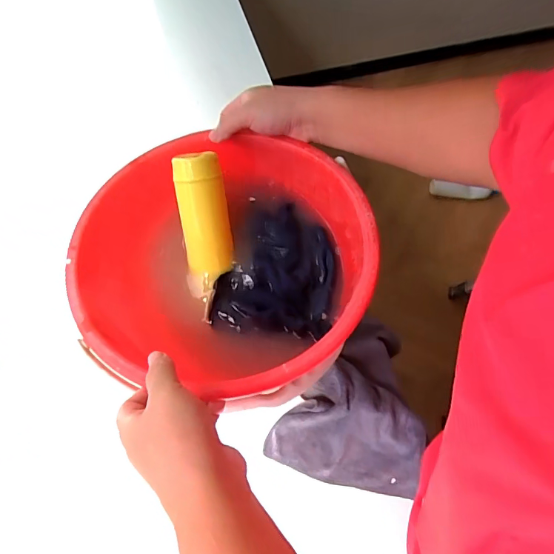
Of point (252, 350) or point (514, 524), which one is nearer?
point (514, 524)

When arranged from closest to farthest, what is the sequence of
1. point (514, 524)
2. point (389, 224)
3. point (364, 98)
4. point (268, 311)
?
point (514, 524), point (364, 98), point (268, 311), point (389, 224)

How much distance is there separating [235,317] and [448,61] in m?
1.71

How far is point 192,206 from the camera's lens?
0.44 metres

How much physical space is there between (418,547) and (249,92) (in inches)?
17.66

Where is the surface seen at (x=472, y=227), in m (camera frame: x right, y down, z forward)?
(0.581, -0.149, 1.240)

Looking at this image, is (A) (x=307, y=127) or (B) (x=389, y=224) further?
(B) (x=389, y=224)

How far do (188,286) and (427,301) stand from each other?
0.98 meters

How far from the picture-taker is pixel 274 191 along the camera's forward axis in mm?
495

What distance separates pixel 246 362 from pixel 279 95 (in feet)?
0.93

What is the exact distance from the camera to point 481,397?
234 mm

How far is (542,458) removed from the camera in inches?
7.56

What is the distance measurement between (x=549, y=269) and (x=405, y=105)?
0.727 ft

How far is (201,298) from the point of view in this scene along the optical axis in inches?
18.20

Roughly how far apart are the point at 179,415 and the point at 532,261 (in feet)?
0.76

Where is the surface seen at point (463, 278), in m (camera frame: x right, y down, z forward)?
(0.560, 0.003, 1.251)

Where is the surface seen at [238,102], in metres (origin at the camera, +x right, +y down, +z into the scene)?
(-0.043, -0.194, 0.462)

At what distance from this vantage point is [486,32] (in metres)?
1.76

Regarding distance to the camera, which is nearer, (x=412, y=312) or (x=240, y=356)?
(x=240, y=356)

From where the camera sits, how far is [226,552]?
208 millimetres

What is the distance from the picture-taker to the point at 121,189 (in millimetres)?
428

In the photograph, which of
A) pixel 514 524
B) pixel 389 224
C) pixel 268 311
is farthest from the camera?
pixel 389 224

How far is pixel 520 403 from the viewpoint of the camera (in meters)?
0.21
